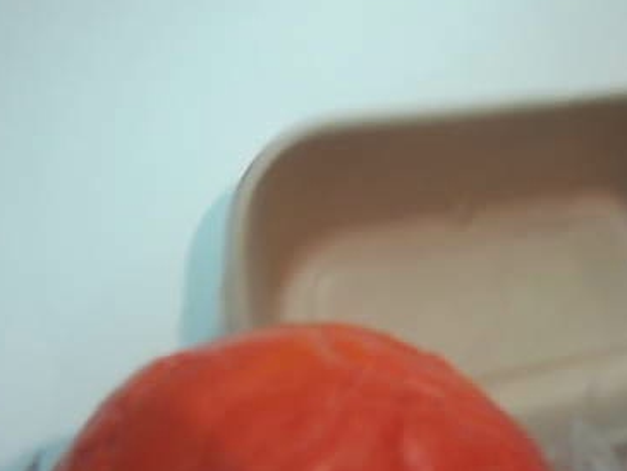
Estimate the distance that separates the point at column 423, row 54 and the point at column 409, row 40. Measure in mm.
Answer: 8 mm
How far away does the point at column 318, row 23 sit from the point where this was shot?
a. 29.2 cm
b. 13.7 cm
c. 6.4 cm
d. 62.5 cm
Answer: a
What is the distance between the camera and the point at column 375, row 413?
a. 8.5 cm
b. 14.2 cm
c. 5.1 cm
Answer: a
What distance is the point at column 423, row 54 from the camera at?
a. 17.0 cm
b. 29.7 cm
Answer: b
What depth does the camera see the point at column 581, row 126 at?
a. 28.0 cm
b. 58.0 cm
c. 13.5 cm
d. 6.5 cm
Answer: a
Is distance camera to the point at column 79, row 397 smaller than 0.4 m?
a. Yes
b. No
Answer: a
